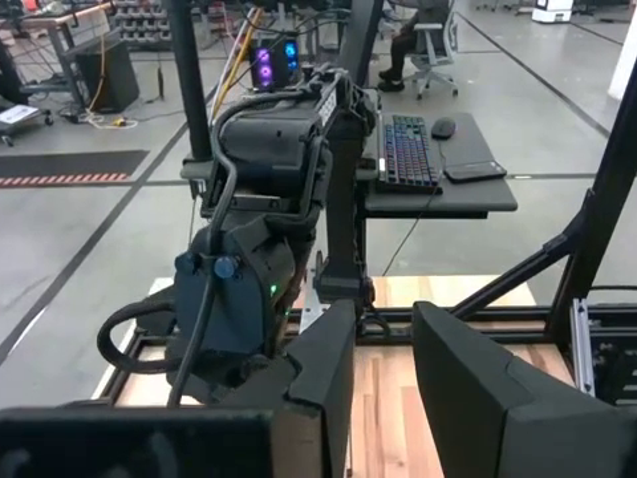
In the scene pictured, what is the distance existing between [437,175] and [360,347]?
0.48 meters

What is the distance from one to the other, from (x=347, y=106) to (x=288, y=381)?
46.2cm

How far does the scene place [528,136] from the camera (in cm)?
330.3

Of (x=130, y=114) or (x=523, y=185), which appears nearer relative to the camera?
(x=523, y=185)

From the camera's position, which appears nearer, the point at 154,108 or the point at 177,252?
the point at 177,252

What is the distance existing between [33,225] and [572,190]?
3436 millimetres

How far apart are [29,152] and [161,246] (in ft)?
7.11

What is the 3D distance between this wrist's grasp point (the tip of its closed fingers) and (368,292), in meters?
0.58

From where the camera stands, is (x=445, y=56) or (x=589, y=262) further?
(x=445, y=56)

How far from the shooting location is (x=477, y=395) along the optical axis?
0.205 feet

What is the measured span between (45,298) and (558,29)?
20.588ft

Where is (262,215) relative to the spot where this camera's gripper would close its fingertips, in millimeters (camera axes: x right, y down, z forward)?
(-56, -37, 197)

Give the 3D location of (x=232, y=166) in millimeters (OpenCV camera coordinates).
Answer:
(-61, -52, 315)

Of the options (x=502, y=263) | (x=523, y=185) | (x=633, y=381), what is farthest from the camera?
(x=523, y=185)

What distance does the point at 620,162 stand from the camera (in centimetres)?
53.9

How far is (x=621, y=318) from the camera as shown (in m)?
0.70

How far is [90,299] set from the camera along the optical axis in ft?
7.16

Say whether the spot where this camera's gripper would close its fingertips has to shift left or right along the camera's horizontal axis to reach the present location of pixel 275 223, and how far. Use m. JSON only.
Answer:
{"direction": "left", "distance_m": 0.047}

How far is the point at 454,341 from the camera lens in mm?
78

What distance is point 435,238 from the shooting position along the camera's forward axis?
2.32 m

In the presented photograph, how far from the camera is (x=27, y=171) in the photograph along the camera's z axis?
3474 millimetres

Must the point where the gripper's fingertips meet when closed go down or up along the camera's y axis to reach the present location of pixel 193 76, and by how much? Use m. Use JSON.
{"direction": "up", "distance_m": 0.351}

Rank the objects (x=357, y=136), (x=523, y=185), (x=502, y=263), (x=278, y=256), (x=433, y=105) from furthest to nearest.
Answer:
1. (x=433, y=105)
2. (x=523, y=185)
3. (x=502, y=263)
4. (x=357, y=136)
5. (x=278, y=256)

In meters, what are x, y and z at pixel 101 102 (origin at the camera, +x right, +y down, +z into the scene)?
(-2.122, -1.335, 4.344)

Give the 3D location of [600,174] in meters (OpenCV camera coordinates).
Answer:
(0.392, -0.089, 0.570)

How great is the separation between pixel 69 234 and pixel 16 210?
0.59 metres

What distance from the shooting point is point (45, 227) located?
9.095 feet
